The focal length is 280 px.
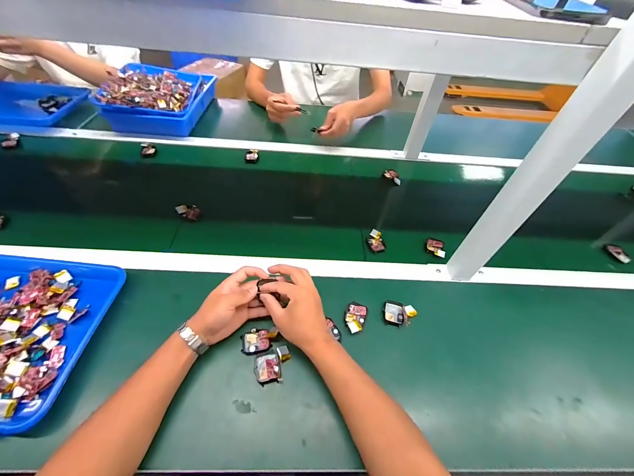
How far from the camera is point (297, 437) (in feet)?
1.250

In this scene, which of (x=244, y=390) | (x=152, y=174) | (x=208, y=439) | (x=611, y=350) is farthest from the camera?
(x=152, y=174)

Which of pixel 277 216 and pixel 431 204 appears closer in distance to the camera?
pixel 431 204

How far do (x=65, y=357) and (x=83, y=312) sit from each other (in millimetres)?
70

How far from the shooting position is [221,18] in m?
0.274

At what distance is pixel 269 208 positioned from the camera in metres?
1.352

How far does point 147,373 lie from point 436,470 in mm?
371

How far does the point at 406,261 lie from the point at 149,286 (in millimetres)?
504

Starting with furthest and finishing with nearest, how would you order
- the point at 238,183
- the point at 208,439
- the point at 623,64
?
the point at 238,183 → the point at 208,439 → the point at 623,64

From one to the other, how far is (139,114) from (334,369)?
82.6 cm

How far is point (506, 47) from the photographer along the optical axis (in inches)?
11.46

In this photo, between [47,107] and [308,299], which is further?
[47,107]

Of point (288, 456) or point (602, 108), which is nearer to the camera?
point (602, 108)

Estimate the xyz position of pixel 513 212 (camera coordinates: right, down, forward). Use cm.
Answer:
(30.1, -3.8, 42.2)

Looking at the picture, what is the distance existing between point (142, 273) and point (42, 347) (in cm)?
16.4

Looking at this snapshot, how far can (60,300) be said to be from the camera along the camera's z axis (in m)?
0.460

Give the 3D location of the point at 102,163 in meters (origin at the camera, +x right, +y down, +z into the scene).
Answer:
(-0.805, -0.279, 1.038)

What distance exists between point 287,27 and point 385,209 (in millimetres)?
799

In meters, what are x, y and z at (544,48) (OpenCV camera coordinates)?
(0.238, -0.197, 0.288)

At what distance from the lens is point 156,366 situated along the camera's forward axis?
0.372 meters

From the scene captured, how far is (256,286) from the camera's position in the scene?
450 mm

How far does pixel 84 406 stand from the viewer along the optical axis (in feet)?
1.338

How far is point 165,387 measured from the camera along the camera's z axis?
1.223 feet
